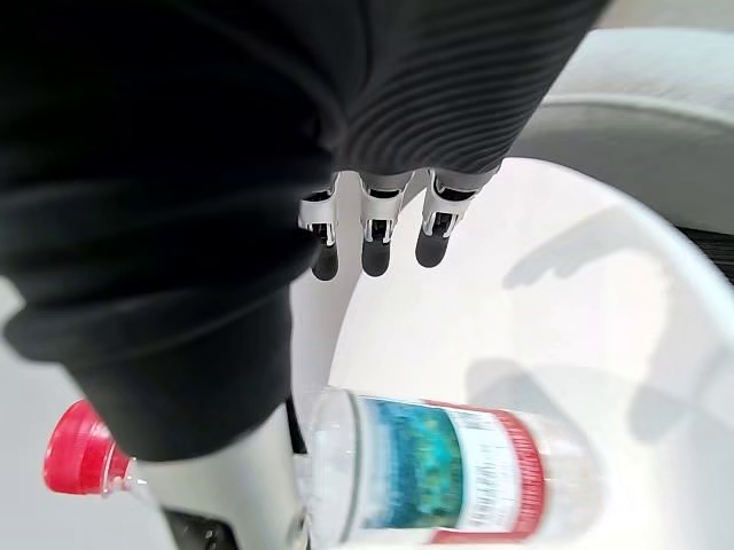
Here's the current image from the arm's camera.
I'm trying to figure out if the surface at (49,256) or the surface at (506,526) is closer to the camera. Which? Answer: the surface at (49,256)
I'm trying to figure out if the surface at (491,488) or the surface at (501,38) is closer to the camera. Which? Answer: the surface at (501,38)
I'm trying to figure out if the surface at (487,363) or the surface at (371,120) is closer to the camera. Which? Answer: the surface at (371,120)
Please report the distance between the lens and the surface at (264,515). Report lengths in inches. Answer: 3.2 in
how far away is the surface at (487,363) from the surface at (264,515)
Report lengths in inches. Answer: 8.6 in
